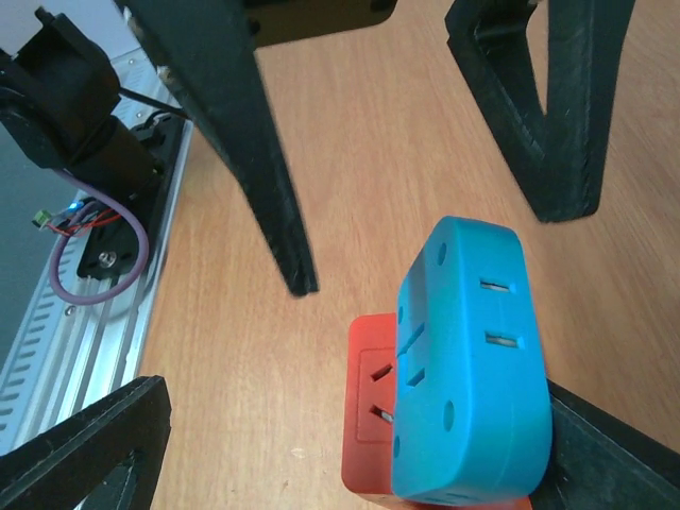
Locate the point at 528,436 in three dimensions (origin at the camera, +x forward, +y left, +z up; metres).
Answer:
(0.074, -0.034, -0.033)

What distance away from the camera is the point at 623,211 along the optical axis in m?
0.239

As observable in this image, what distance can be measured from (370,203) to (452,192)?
0.058m

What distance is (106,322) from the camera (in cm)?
32.6

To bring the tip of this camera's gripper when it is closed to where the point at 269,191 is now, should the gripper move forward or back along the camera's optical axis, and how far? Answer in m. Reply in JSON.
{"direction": "back", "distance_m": 0.021}

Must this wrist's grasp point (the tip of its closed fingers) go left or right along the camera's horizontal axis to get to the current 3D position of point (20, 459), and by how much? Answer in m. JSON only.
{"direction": "left", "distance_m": 0.045}

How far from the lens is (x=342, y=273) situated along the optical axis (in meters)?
0.281

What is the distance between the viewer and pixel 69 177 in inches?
13.82

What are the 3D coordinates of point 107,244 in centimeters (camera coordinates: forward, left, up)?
(36.1, 19.9, 0.6)

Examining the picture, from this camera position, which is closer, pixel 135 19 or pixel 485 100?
pixel 135 19

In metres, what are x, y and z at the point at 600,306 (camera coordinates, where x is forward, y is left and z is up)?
(0.216, -0.137, -0.028)

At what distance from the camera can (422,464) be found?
0.306ft

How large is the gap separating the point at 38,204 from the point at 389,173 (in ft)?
1.321

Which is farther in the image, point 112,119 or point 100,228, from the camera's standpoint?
point 100,228

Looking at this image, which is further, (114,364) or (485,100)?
(114,364)

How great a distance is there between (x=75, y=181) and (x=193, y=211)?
0.332ft

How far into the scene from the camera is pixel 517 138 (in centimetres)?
10.5

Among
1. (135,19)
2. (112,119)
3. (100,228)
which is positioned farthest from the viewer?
(100,228)

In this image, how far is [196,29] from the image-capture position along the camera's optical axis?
64 millimetres

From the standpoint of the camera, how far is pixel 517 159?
0.106m

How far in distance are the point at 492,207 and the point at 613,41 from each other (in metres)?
0.198

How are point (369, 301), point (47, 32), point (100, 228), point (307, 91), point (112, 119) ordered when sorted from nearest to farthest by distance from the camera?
point (369, 301), point (47, 32), point (112, 119), point (100, 228), point (307, 91)

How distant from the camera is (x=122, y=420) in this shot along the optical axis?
75 mm

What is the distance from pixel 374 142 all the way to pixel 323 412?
212 millimetres

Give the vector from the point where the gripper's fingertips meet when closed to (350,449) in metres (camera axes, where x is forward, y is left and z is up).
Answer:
(0.035, -0.003, -0.028)

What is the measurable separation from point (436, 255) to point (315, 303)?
0.572 ft

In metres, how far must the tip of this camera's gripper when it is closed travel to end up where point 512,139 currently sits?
0.078
